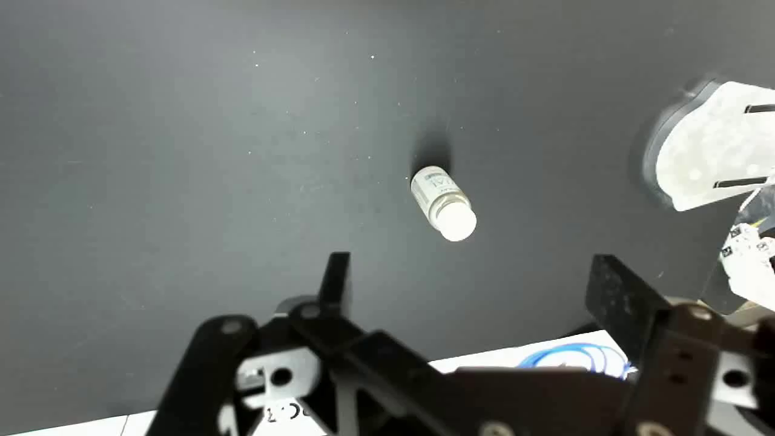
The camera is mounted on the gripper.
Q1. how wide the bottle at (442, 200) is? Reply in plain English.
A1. Measured across, the bottle at (442, 200) comes to 1.9 inches.

